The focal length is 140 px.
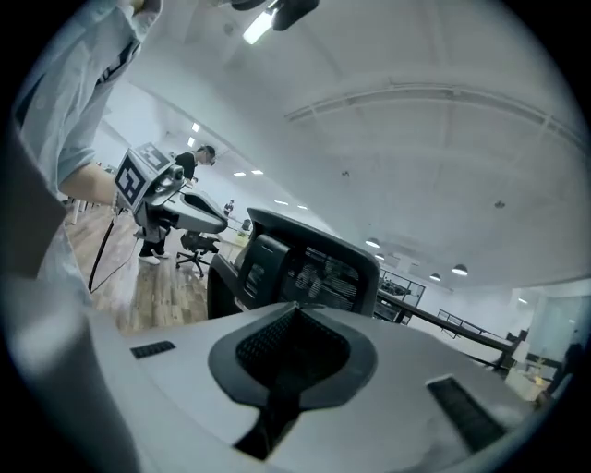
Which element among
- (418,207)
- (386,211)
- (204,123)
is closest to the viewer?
(204,123)

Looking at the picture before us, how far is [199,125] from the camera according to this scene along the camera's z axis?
1.61m

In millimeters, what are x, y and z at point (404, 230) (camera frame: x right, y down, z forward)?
(3552, -104, 3899)

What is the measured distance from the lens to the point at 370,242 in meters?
4.27

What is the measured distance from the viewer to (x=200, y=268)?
191.7 cm

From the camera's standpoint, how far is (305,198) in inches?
132.12

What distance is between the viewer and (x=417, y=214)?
3052 millimetres

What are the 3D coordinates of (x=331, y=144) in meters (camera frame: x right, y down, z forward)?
(0.758, -1.921, 2.654)

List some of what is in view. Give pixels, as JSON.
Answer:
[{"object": "chair", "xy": [313, 269]}]

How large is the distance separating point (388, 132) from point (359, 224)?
144.70 inches

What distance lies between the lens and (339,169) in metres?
3.27

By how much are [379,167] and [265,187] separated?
12.425ft

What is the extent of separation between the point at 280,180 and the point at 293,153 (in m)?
0.65

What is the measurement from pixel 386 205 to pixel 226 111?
14.049 ft

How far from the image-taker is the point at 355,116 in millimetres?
1853

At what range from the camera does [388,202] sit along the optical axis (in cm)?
338.0

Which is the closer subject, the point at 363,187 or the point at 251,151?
the point at 251,151

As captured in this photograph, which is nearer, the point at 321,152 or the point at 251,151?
the point at 251,151
